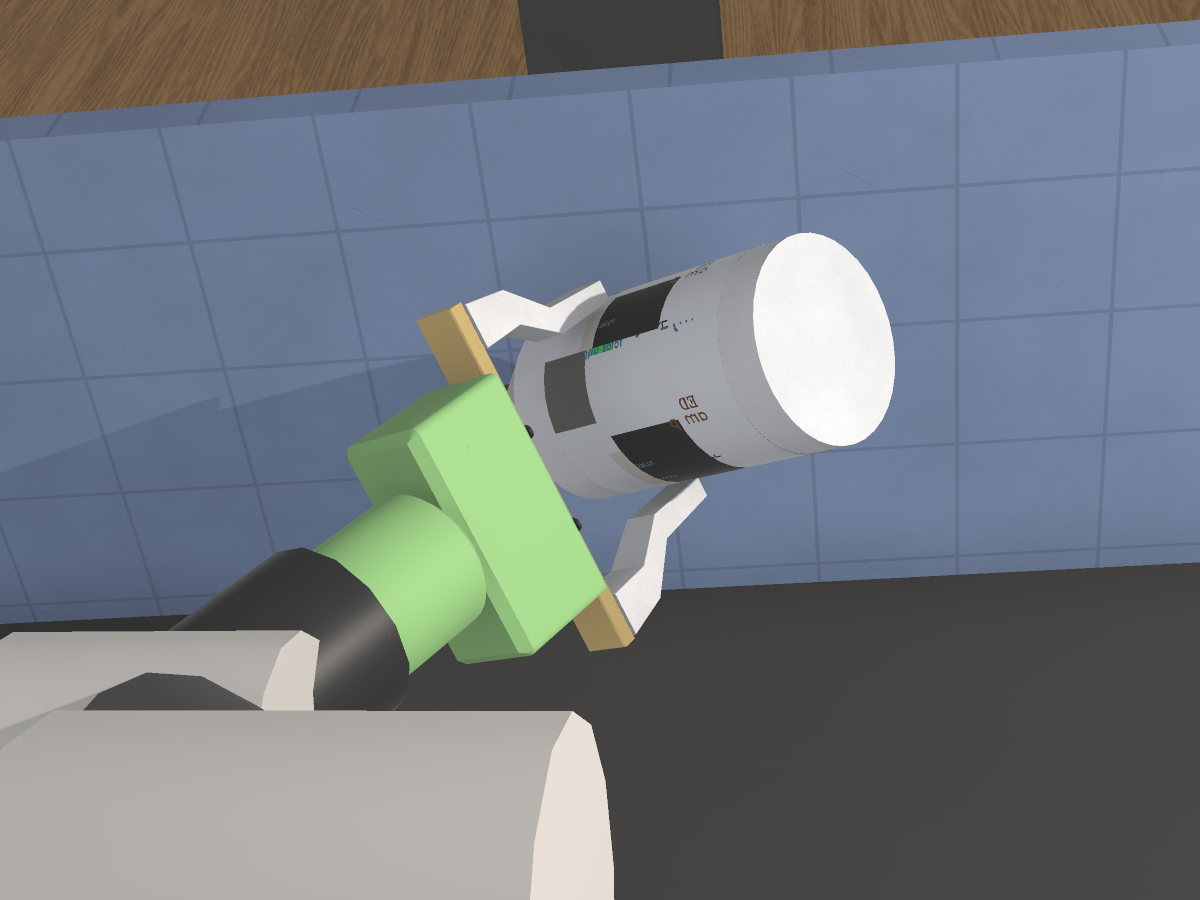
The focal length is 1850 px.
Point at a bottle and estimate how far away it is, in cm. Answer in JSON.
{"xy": [711, 371], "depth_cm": 57.8}
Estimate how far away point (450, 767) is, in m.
0.255
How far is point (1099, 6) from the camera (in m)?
2.945
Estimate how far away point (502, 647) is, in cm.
56.9
